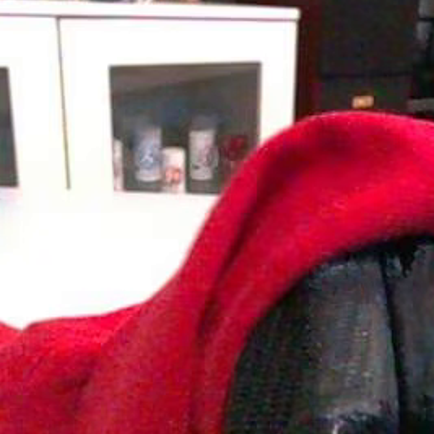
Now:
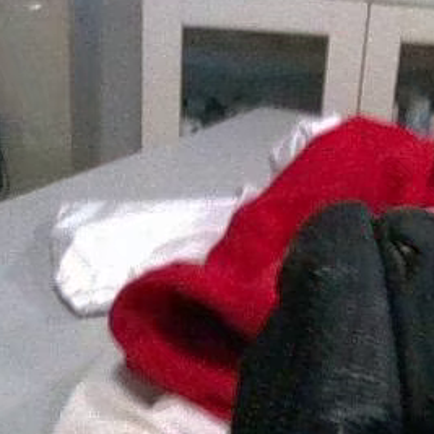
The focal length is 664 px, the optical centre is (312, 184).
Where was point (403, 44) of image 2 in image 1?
[113, 68]
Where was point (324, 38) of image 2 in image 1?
[2, 70]
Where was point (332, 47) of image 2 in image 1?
[15, 81]
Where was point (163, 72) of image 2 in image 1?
out of view
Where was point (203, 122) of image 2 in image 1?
out of view
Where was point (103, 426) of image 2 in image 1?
out of view
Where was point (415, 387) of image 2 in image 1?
on the gripper
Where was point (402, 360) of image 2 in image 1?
on the gripper
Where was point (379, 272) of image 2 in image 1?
on the gripper
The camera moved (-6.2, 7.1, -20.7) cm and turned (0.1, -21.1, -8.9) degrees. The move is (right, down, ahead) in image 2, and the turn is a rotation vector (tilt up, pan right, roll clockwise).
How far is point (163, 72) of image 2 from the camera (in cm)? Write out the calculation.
In image 1: out of view, so can't triangulate
Depth ≈ 107.8 cm
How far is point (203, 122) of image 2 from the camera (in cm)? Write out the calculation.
In image 1: out of view, so can't triangulate
Depth ≈ 116.0 cm
